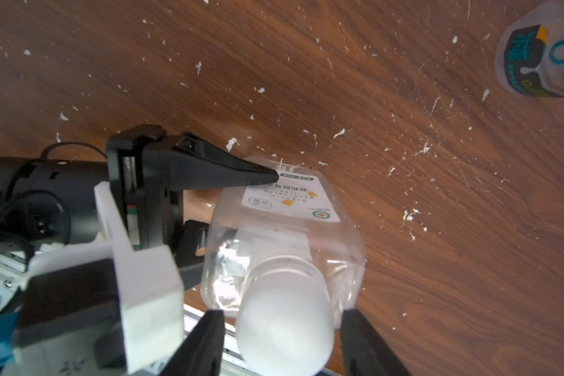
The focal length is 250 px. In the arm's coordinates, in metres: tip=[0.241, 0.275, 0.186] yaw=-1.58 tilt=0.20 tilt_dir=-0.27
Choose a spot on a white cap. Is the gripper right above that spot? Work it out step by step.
White cap: pixel (285, 333)
Spot straight below the gripper: (273, 321)
Gap right in the image ≈ 0.004 m
Gap up in the image ≈ -0.004 m
Image right, in the arm's axes = (cos(yaw), sin(yaw)) = (cos(-1.58), sin(-1.58)) = (-0.009, -1.000)
Image up, in the arm's axes = (-sin(yaw), cos(yaw)) = (1.000, -0.009)
Move = gap right × image right + gap up × image up = 0.004 × (-0.009, -1.000) + (-0.004) × (1.000, -0.009) = (-0.004, -0.004) m
Goal = tip + move = (0.241, 0.275) + (-0.004, -0.004) = (0.237, 0.271) m
Length of the move = √((-0.004)² + (-0.004)²) = 0.006 m
Lined up (within 0.02 m)? 0.006 < 0.02, so yes
